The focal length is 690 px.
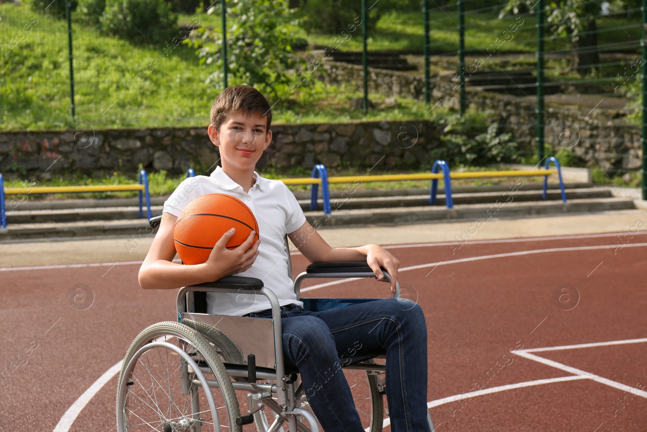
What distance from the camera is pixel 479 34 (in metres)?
30.0

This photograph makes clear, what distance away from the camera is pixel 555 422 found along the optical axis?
3738mm

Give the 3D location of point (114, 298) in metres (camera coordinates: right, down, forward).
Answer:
(-2.07, 0.81, 6.87)

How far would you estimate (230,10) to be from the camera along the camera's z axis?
15.9 metres

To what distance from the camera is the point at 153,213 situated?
1199 cm

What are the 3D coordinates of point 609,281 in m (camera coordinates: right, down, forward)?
(3.04, 0.69, 7.36)

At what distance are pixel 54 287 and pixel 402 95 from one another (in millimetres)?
13380

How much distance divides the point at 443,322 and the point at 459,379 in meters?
1.36

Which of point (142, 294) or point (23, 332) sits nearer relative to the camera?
point (23, 332)

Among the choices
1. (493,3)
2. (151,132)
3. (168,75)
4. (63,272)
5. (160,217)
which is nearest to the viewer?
(160,217)

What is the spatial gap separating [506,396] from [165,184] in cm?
1061

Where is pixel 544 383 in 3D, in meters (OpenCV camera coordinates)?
(1.39, 1.05, 4.36)

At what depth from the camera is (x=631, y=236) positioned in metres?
10.5

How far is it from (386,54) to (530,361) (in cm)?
1757

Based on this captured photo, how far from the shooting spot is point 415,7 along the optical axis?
121ft

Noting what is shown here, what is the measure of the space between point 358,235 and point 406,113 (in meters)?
6.96

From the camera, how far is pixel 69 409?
401 cm

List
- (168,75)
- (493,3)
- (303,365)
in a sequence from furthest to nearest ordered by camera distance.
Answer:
(493,3) > (168,75) > (303,365)

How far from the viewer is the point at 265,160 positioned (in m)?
15.1

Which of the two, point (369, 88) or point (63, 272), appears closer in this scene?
point (63, 272)

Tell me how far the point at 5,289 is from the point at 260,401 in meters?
5.60

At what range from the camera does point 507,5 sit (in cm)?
1788

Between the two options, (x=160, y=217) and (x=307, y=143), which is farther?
(x=307, y=143)
